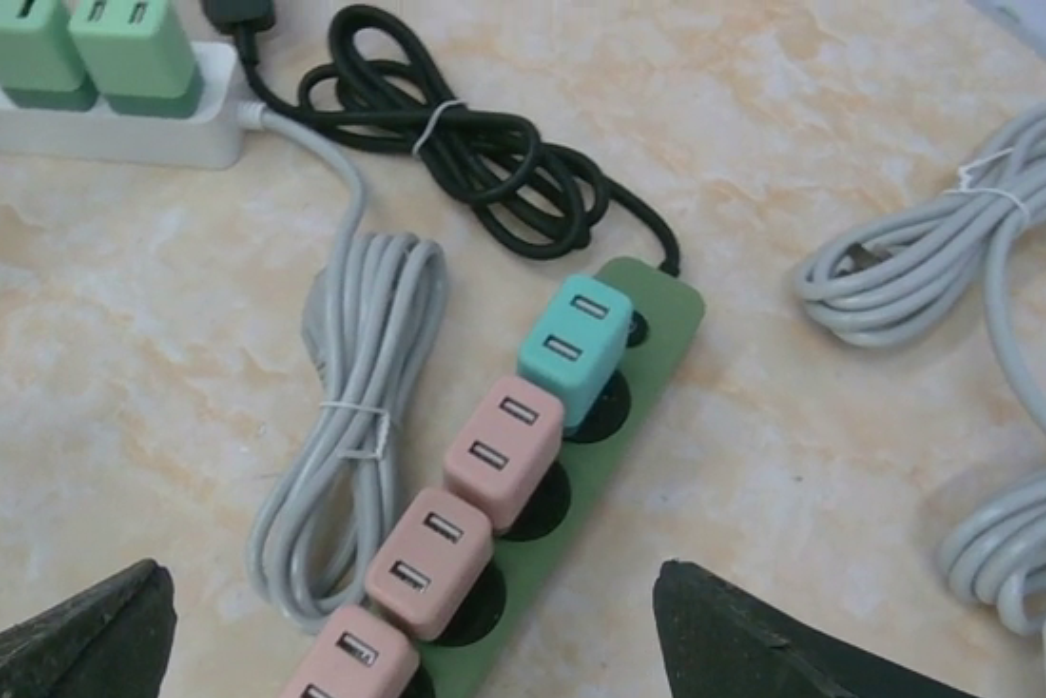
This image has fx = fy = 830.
After applying np.flipud to the image, which would appear higher, the small pink block at (499, 457) or the teal plug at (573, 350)?
A: the small pink block
B: the teal plug
A
Rotating the picture 90 degrees counterclockwise, which would sit farther left, the teal plug or the small pink block at (499, 457)?
A: the teal plug
B: the small pink block
A
